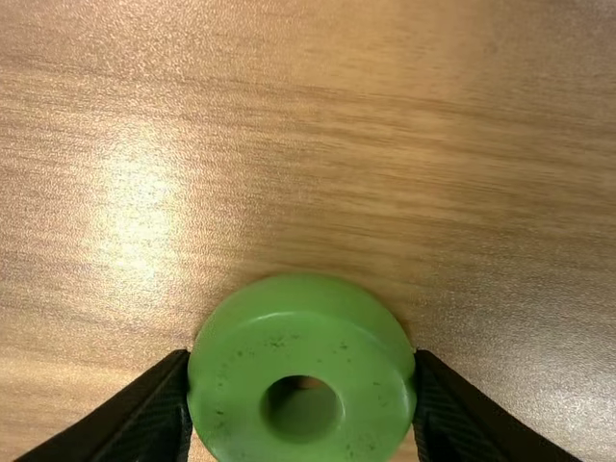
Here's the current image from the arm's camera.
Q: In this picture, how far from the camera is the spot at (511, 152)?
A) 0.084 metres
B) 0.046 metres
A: A
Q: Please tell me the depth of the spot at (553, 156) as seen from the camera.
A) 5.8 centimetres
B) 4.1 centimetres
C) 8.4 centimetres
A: C
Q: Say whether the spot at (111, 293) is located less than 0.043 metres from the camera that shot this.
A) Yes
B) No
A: B
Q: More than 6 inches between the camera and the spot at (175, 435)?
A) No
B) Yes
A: A
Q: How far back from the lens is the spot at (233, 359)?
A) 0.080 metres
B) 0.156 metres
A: A
